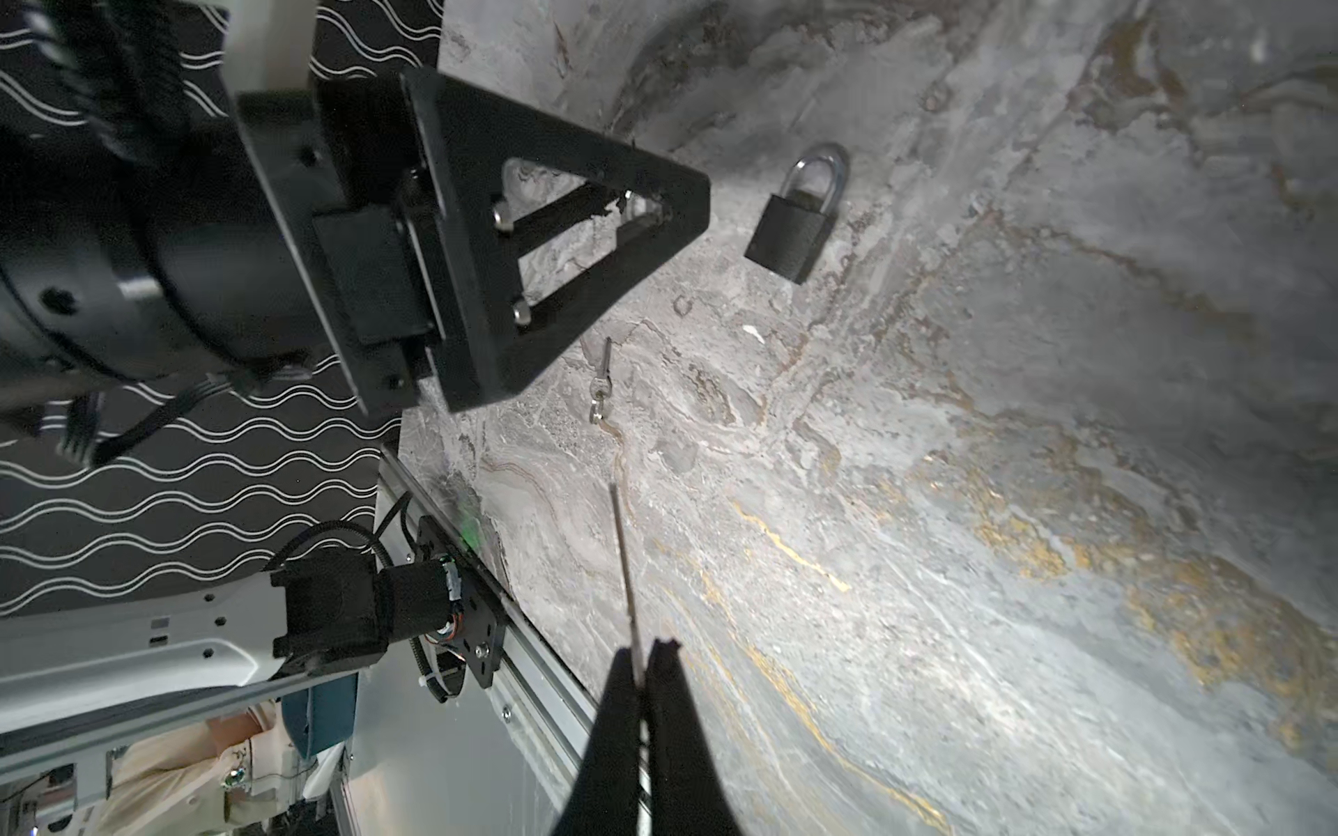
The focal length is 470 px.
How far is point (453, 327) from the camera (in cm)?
10.4
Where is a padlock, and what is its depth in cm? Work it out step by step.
Position in the image: (796, 221)
Edge pixels: (777, 194), (834, 223)
Size in the image = sqrt((834 - 777)^2 + (223 - 194)^2) = 64 px
True size ≈ 2.8 cm
Depth = focal length * true size / size in the image = 470 * 2.8 / 64 = 20.6 cm
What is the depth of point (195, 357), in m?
0.116
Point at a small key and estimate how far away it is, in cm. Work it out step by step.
Position in the image: (601, 387)
Edge pixels: (600, 421), (602, 353)
Size in the image = sqrt((602 - 600)^2 + (421 - 353)^2) = 68 px
True size ≈ 4.3 cm
Depth = focal length * true size / size in the image = 470 * 4.3 / 68 = 29.7 cm
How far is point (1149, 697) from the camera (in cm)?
13.1
